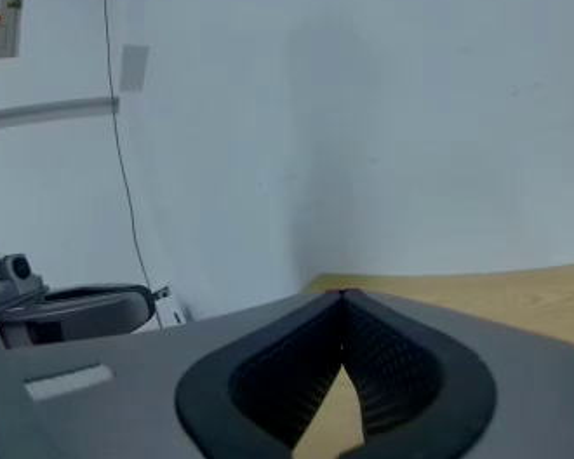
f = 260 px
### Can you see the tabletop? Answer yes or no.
yes

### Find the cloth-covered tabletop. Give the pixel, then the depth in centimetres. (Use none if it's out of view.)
none

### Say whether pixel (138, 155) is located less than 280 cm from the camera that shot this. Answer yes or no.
yes

